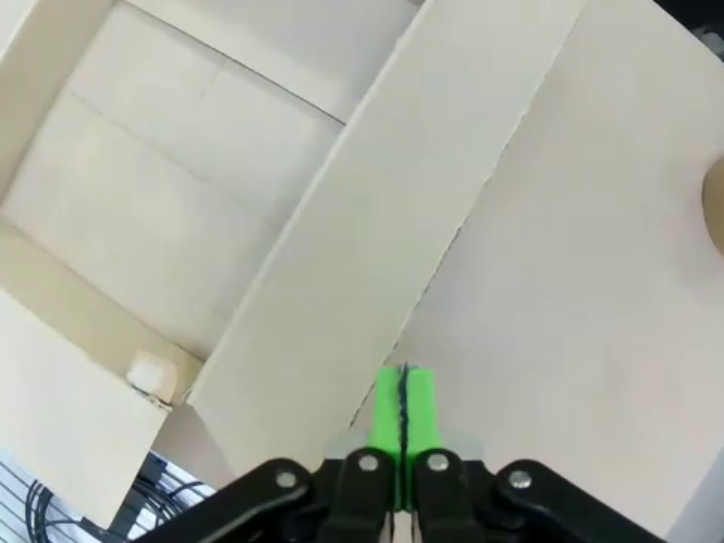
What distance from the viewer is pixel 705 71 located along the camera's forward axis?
0.424 metres

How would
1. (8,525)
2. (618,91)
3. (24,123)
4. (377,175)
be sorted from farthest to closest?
(8,525)
(618,91)
(24,123)
(377,175)

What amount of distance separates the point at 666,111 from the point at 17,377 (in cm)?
57.7

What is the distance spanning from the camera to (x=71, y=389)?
31.0 cm

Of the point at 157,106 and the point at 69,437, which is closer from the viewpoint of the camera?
the point at 69,437

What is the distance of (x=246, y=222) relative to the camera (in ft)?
1.356

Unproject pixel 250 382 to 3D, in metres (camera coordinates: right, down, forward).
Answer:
(-0.066, 0.066, 0.310)

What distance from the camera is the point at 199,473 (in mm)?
421

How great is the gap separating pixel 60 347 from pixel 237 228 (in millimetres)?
167

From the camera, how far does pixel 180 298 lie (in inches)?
16.28

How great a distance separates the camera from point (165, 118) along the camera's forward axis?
1.333ft

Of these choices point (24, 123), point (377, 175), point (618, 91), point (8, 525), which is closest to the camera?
point (377, 175)

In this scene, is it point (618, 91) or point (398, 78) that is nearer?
point (398, 78)

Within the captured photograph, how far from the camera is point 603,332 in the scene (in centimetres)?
43.0

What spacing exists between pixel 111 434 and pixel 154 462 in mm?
281

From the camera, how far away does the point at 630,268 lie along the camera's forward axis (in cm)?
42.9

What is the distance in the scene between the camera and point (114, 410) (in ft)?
1.018

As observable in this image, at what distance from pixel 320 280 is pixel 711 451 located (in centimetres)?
43.8

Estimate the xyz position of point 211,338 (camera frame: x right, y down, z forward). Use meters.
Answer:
(-0.121, 0.054, 0.416)

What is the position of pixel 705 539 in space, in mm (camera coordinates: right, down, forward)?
(1212, 970, 1454)

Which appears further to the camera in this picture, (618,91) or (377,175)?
(618,91)

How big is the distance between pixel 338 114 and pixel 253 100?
0.230ft

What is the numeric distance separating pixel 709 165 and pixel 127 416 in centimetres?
53.2
